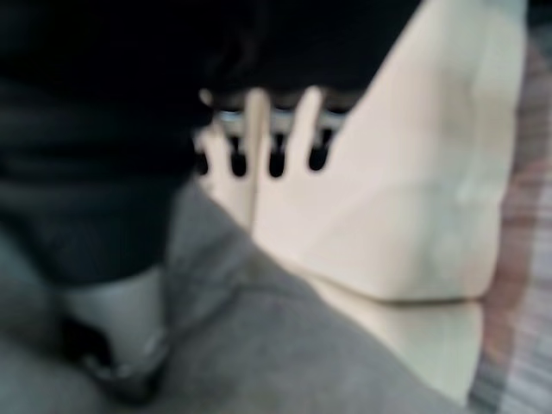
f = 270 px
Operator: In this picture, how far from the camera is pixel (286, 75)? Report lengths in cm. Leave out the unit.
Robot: 6.6
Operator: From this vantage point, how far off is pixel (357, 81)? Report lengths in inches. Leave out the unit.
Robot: 2.9
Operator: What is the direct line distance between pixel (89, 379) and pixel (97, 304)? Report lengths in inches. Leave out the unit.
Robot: 1.1
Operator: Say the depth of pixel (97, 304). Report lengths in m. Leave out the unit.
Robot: 0.068
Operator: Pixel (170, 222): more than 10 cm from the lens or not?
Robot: Nope.
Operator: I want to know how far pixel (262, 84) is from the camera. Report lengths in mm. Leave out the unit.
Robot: 67
